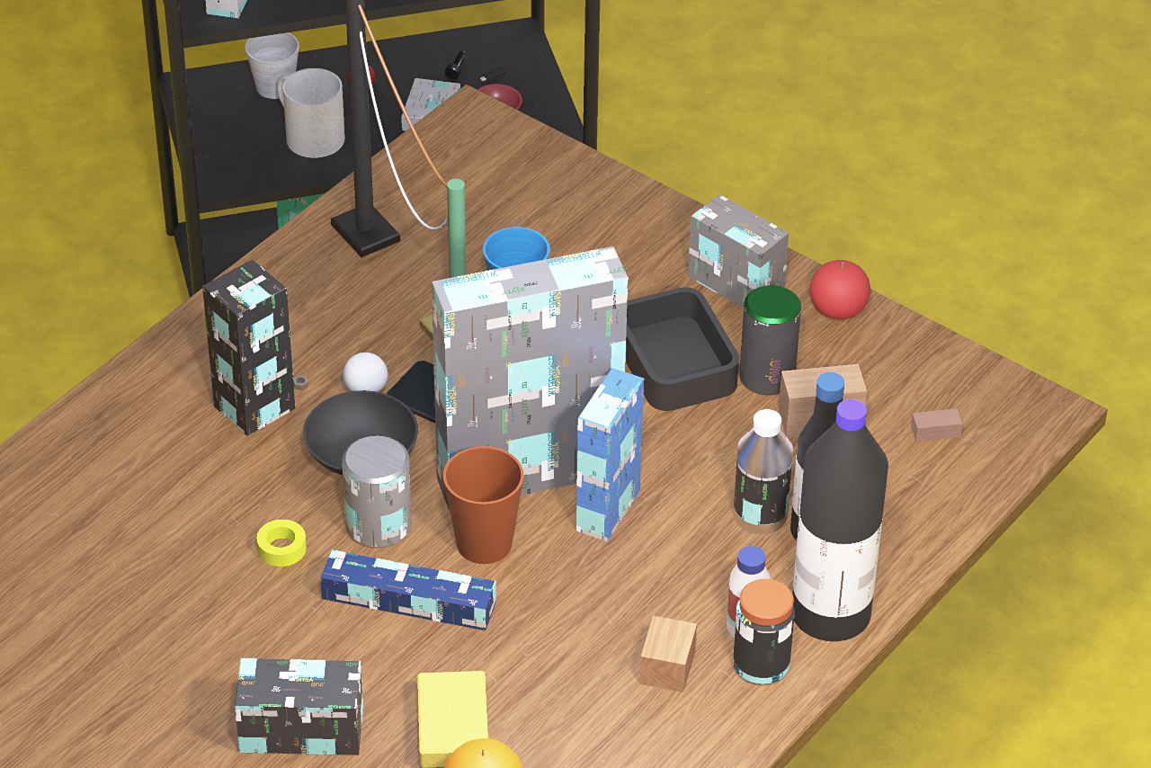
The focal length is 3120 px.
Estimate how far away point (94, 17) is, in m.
5.409
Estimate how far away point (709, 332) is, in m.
3.715
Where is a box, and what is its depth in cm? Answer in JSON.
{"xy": [408, 590], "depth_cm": 339.1}
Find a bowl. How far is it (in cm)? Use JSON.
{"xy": [356, 424], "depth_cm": 361.4}
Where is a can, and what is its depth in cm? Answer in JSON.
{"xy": [769, 337], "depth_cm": 359.8}
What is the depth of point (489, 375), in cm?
339.9
